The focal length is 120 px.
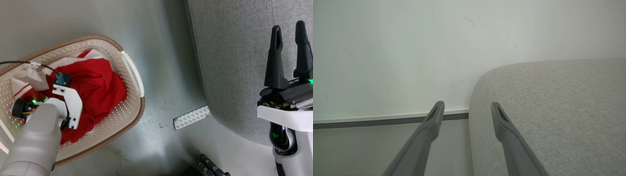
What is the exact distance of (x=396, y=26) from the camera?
1.143 ft

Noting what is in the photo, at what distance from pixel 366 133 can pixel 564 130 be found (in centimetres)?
72.1

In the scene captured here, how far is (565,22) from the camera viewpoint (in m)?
0.401

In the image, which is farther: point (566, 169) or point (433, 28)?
point (433, 28)

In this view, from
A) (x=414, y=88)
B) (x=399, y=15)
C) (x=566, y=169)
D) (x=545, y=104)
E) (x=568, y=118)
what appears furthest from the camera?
(x=414, y=88)

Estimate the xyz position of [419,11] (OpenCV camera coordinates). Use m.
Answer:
(-0.140, -0.217, 0.336)

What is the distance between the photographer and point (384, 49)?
0.382 metres

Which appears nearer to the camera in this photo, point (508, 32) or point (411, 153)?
point (411, 153)

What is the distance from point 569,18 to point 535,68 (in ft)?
1.018

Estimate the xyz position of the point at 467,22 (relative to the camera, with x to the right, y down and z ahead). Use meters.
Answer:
(-0.003, -0.201, 0.369)

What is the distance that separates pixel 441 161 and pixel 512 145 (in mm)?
437

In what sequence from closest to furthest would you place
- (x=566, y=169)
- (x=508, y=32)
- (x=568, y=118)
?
(x=566, y=169) < (x=568, y=118) < (x=508, y=32)

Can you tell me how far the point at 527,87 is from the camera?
8.35 inches

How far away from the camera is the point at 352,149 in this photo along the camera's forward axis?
47.1 cm

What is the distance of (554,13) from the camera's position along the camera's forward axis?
383 millimetres

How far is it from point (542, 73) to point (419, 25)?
357mm

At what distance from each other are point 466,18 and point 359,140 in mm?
658

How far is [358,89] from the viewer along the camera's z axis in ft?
1.483

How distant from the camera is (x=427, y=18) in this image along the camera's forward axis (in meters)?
0.349

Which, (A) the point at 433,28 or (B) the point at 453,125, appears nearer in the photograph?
(A) the point at 433,28

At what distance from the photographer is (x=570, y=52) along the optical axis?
1.559 feet

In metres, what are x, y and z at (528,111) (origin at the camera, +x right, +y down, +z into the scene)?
(0.087, 0.035, 0.173)

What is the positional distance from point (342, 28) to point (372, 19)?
3.84 inches
